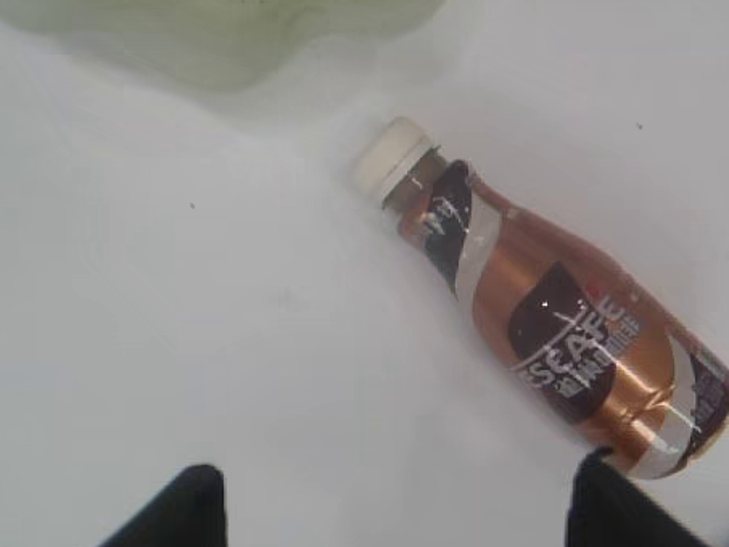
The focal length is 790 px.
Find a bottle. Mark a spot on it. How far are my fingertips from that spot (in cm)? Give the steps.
Where the fingertips would meet: at (396, 520), depth ≈ 12.0 cm
Bottle: at (559, 330), depth ≈ 27.8 cm
Ahead = object depth - fingertip depth = 27.8 - 12.0 = 15.8 cm
Right of the fingertips ≈ 6.0 cm
Down from the fingertips ≈ -2.5 cm
Distance = √(ahead² + right² + down²) = √(15.8² + 6.0² + (-2.5)²) = 17.1 cm
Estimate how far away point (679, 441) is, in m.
0.28
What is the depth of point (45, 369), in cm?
32.4
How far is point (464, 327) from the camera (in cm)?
32.9
